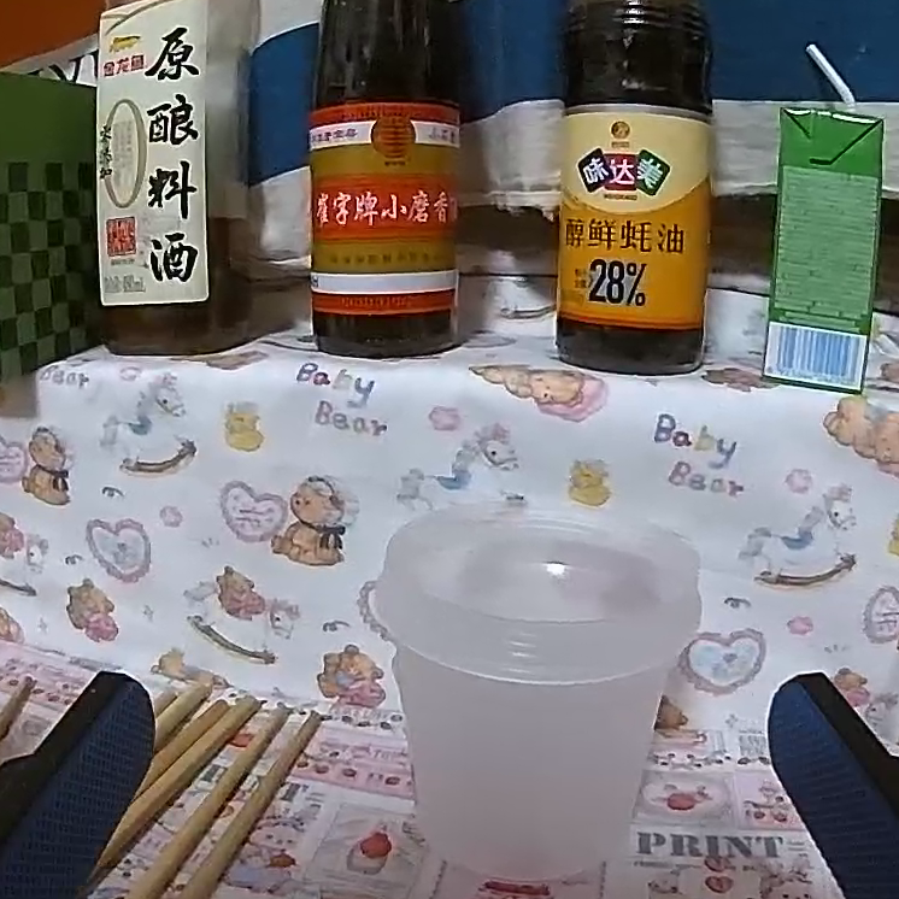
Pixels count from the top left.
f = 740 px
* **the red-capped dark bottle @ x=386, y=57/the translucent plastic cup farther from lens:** red-capped dark bottle
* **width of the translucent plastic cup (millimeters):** 75
